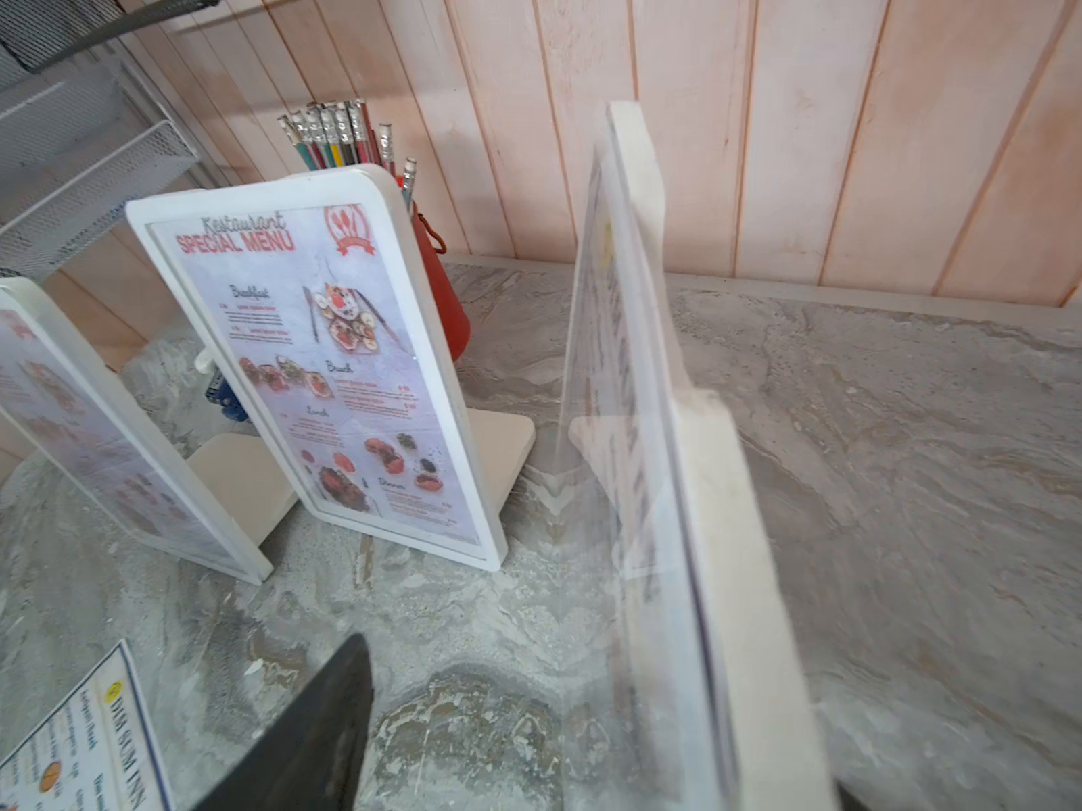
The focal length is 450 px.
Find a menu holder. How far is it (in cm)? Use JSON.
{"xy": [291, 265], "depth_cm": 19.7}
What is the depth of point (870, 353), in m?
0.295
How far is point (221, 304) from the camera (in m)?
0.232
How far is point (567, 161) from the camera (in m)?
0.394
